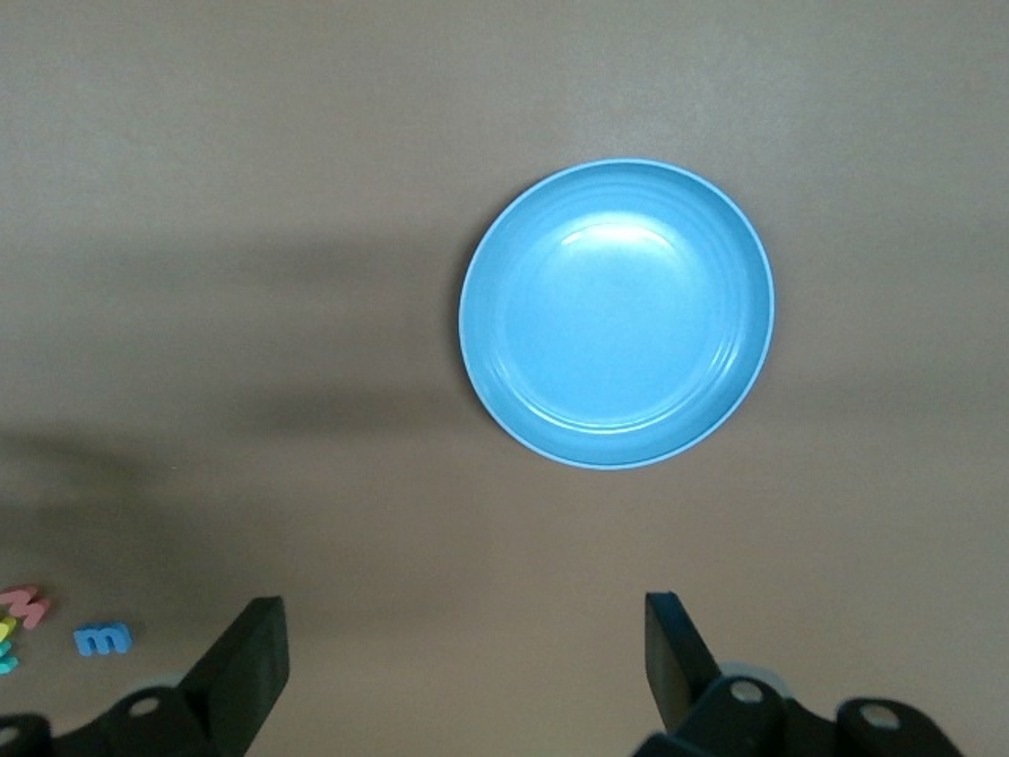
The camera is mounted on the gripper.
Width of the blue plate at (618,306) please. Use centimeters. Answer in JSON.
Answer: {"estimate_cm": 19.6}
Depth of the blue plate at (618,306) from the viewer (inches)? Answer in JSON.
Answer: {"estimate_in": 15.6}
